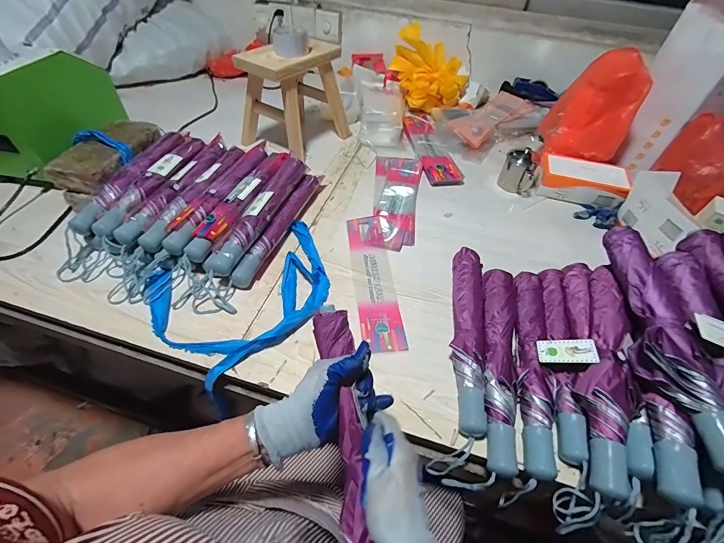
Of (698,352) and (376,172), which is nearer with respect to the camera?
(698,352)

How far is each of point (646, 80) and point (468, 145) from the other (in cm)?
39.6

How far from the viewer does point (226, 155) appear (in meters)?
0.752

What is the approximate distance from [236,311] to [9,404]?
4.052ft

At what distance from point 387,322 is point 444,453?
0.216m

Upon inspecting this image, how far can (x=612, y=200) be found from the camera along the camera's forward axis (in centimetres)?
79.6

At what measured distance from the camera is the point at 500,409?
1.508 feet

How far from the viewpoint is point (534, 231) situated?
2.521ft

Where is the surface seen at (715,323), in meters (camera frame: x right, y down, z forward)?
(0.451, 0.066, 0.423)

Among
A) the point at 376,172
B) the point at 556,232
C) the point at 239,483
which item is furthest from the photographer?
the point at 376,172

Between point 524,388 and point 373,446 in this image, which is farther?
point 524,388

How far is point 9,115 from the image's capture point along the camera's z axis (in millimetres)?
672

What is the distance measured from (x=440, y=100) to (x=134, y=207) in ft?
2.942

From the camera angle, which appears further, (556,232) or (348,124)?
(348,124)

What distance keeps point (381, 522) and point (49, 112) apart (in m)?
0.996

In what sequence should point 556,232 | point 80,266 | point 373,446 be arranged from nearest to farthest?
point 373,446, point 80,266, point 556,232

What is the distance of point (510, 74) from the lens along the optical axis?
1.085 metres

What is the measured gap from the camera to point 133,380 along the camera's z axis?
1217mm

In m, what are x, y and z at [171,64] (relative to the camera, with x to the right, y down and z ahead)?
(-0.609, -0.662, 1.058)

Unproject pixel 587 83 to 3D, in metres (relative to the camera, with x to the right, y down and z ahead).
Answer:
(0.530, -0.443, 0.780)

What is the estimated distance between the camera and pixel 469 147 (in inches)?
37.85

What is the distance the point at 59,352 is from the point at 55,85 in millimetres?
868

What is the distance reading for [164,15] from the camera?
1067 millimetres
